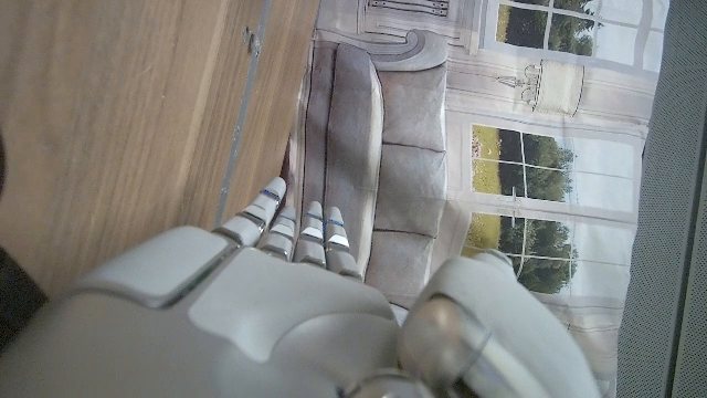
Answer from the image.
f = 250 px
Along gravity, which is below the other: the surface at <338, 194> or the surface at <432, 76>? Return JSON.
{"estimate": "surface at <338, 194>"}
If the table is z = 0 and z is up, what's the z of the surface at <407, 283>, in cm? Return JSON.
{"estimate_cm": 34.2}
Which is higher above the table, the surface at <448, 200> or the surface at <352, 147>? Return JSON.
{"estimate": "surface at <448, 200>"}
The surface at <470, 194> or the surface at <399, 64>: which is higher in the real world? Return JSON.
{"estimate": "surface at <470, 194>"}
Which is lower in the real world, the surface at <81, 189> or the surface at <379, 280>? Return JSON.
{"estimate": "surface at <81, 189>"}
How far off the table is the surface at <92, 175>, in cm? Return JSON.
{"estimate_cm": 0.0}
